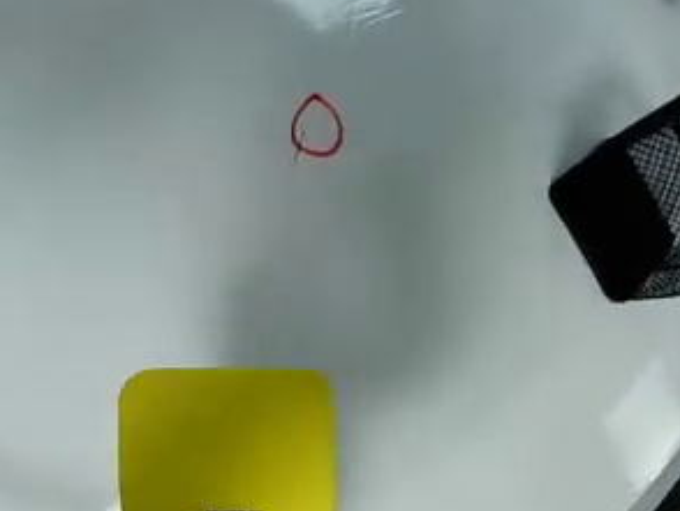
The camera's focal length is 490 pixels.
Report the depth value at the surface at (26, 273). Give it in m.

Roughly 0.184 metres

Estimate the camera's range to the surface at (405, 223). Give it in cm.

Roughly 21.9 centimetres

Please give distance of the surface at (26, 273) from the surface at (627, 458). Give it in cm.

Roughly 32.1 centimetres

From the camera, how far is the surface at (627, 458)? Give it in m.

Roughly 0.221 metres

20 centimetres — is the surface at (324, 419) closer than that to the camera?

Yes

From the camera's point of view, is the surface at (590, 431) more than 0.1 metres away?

Yes

